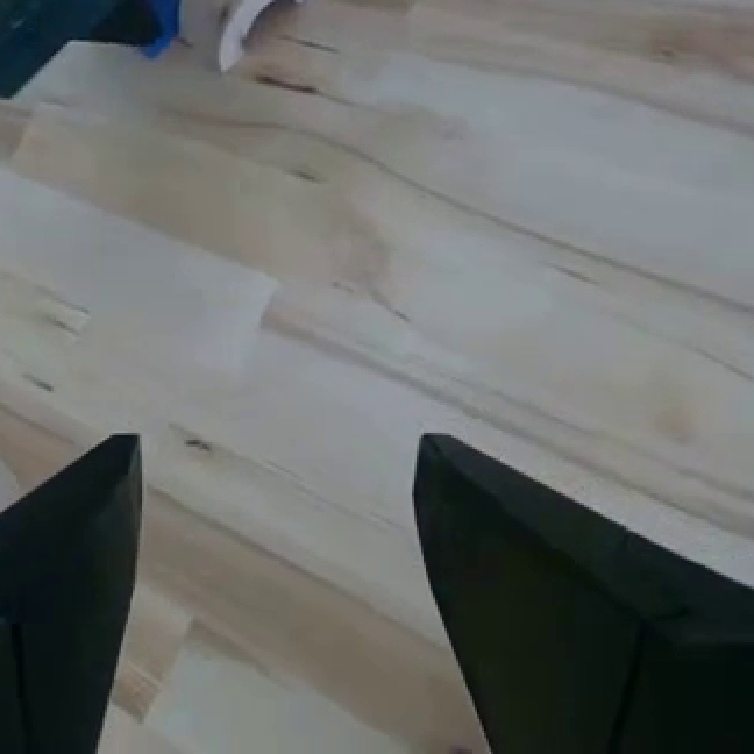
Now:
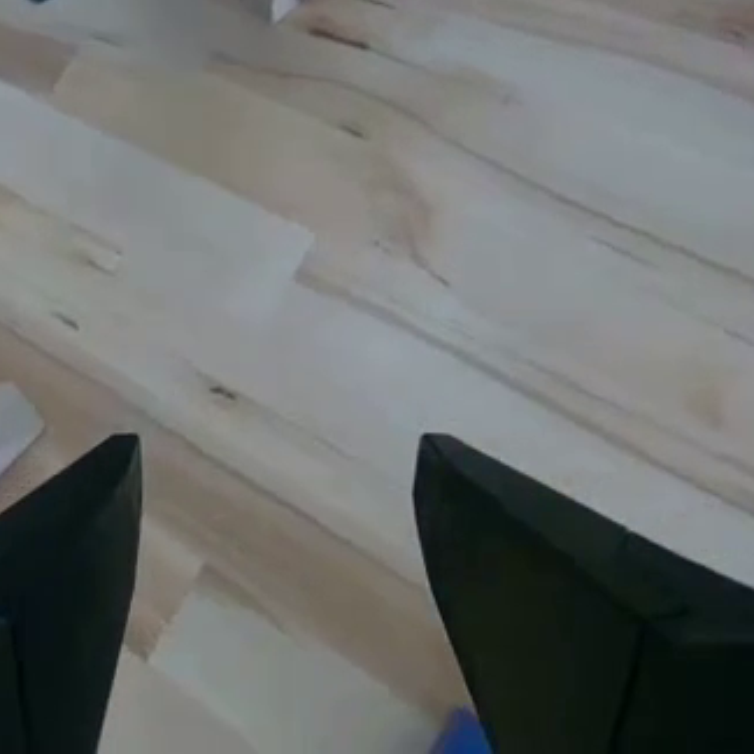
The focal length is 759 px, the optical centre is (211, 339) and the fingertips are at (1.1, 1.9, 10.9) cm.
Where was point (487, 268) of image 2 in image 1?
[447, 302]
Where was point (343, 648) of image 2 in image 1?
[338, 695]
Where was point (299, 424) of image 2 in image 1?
[275, 472]
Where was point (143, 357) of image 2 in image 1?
[117, 414]
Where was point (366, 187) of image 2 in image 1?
[323, 230]
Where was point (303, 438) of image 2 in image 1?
[281, 485]
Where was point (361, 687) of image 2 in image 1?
[360, 733]
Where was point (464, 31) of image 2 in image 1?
[406, 69]
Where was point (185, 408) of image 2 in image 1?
[161, 463]
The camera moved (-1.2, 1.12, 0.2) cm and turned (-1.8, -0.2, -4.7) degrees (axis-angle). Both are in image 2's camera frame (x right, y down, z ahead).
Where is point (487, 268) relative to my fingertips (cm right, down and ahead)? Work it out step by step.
In image 1: (447, 302)
Lens distortion: small
Corrected for the turn = (447, 302) rotated by (1.8, 0.2, 4.7) degrees = (454, 298)
Parallax in x = 454 - 487 = -33 px
Pixels from centre = 454 - 211 = 243 px
Depth = (focal length * move right - pixels from centre * move ahead) / parallax = (759 * (-1.2) - 243 * 0.2) / (-33) = (-910.8 - 48.6) / (-33) = -959.4 / (-33) = 29.1 cm
Right of the camera = (x - centre x) * depth / focal length = (487 - 211) * 29.1 / 759 = 10.6 cm
Down from the camera = (y - centre y) * depth / focal length = (268 - 339) * 29.1 / 759 = -2.7 cm
Offset = (right, down, depth) - fingertips = (10.6, -2.7, 29.1) - (1.1, 1.9, 10.9) = (9.5, -4.6, 18.2) cm
Would the fingertips close on that exact spot? no
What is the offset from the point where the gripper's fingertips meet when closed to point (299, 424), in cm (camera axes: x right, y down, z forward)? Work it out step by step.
In image 1: (275, 472)
Lens distortion: small
Corrected for the turn = (275, 472) rotated by (1.8, 0.2, 4.7) degrees = (267, 452)
Parallax in x = 267 - 299 = -32 px
Pixels from centre = 267 - 211 = 56 px
Depth = (focal length * move right - pixels from centre * move ahead) / parallax = (759 * (-1.2) - 56 * 0.2) / (-32) = (-910.8 - 11.2) / (-32) = -922 / (-32) = 28.8 cm
Right of the camera = (x - centre x) * depth / focal length = (299 - 211) * 28.8 / 759 = 3.3 cm
Down from the camera = (y - centre y) * depth / focal length = (424 - 339) * 28.8 / 759 = 3.2 cm
Offset = (right, down, depth) - fingertips = (3.3, 3.2, 28.8) - (1.1, 1.9, 10.9) = (2.2, 1.3, 17.9) cm
Would the fingertips close on that exact spot? no
